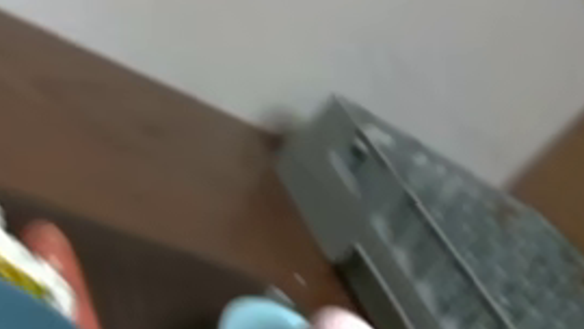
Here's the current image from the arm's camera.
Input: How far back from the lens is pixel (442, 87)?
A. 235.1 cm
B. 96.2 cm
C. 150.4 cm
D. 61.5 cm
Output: B
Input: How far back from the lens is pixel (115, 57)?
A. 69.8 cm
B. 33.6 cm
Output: A
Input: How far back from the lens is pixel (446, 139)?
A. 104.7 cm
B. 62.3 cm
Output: A
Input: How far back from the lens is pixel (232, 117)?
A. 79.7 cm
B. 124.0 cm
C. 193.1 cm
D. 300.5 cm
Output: A
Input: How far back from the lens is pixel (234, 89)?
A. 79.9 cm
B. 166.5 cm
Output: A
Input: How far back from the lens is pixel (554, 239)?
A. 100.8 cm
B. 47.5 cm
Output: A
